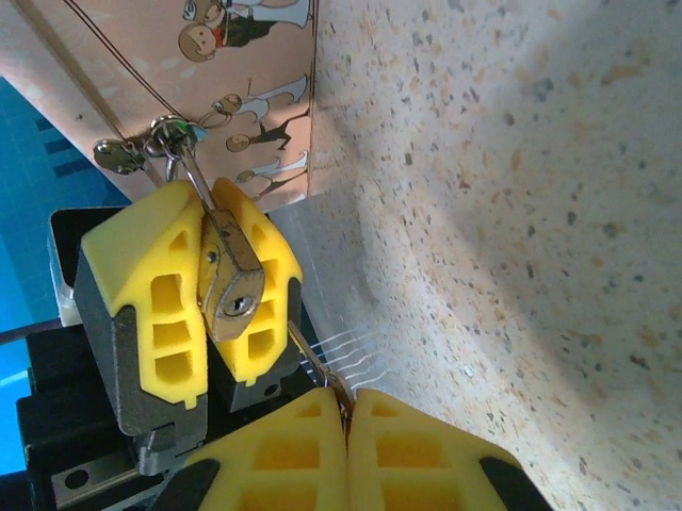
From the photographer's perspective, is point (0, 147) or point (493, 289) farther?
point (0, 147)

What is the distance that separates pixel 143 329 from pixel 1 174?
2.544ft

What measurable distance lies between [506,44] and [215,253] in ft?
0.28

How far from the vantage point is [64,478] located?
126 mm

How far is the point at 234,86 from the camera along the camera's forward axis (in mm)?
138

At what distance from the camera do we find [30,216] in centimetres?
67.6

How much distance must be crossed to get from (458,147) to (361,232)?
3.73 inches

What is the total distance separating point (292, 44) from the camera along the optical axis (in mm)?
134

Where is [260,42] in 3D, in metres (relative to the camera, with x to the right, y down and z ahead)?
(-0.025, -0.067, 0.127)

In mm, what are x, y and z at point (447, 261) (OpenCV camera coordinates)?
(27, 0, 107)

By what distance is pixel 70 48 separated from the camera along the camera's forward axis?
0.333 feet

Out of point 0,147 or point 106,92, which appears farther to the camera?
point 0,147

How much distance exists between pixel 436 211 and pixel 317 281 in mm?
287

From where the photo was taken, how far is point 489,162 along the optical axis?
7.5cm

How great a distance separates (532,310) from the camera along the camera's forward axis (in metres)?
0.08

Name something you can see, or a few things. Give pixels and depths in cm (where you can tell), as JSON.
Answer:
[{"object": "pink tin", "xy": [250, 101], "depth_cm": 14.9}, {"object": "thin key", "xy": [318, 361]}, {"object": "brass padlock", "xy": [237, 285], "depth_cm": 11.0}]

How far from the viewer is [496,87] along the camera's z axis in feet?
0.22

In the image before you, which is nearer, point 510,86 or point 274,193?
point 510,86
